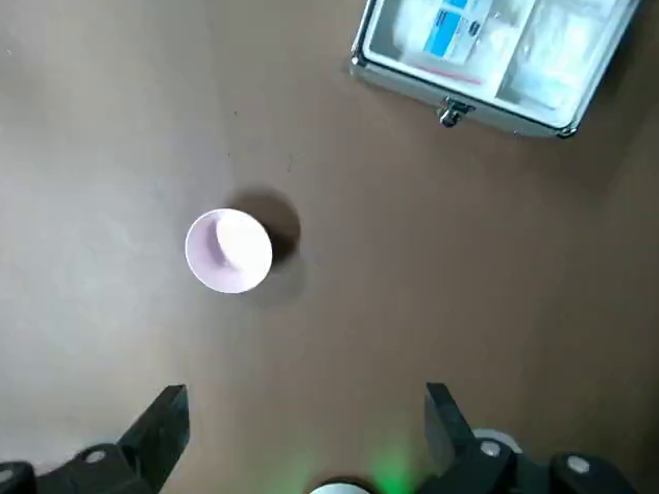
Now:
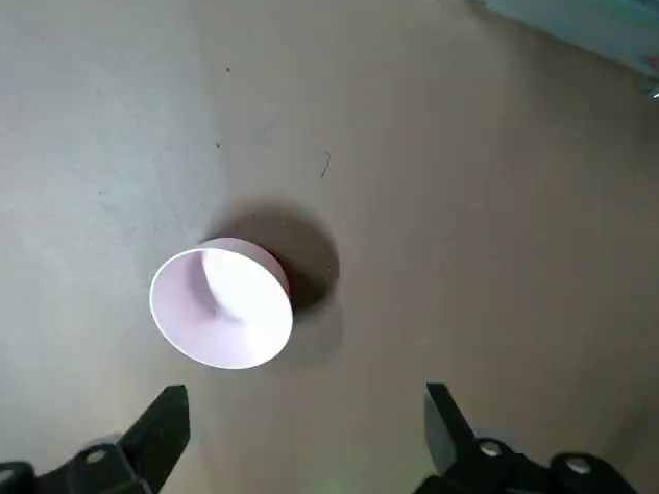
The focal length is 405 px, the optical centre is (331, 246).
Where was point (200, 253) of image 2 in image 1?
[216, 218]
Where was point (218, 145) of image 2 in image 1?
[228, 154]
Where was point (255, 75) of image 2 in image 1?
[251, 114]
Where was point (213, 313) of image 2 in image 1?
[221, 265]
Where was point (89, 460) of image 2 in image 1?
on the gripper
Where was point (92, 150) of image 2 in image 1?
[153, 158]
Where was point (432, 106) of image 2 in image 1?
[348, 129]
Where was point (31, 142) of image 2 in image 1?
[117, 154]
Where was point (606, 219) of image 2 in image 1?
[455, 192]
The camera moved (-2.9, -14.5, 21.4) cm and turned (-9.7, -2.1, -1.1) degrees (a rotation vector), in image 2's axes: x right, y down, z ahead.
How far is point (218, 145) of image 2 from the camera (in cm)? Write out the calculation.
Match in image 1: (228, 154)
Lens distortion: small
Corrected for the turn = (228, 154) rotated by (9.7, 2.1, 1.1) degrees = (241, 77)
Disparity in y = 77 − 145 = -68 px
Pixels from centre = 77 − 246 = -169 px
Depth = (focal length × move down − pixels from centre × move ahead) / disparity = (405 × (-14.5) − (-169) × 21.4) / (-68) = (-5872.5 − (-3616.6)) / (-68) = -2255.9 / (-68) = 33.2 cm
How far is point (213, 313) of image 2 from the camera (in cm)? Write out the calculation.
Match in image 1: (221, 265)
Lens distortion: small
Corrected for the turn = (221, 265) rotated by (9.7, 2.1, 1.1) degrees = (236, 194)
Disparity in y = 194 − 313 = -119 px
Pixels from centre = 194 − 246 = -52 px
Depth = (focal length × move down − pixels from centre × move ahead) / disparity = (405 × (-14.5) − (-52) × 21.4) / (-119) = (-5872.5 − (-1112.8)) / (-119) = -4759.7 / (-119) = 40.0 cm
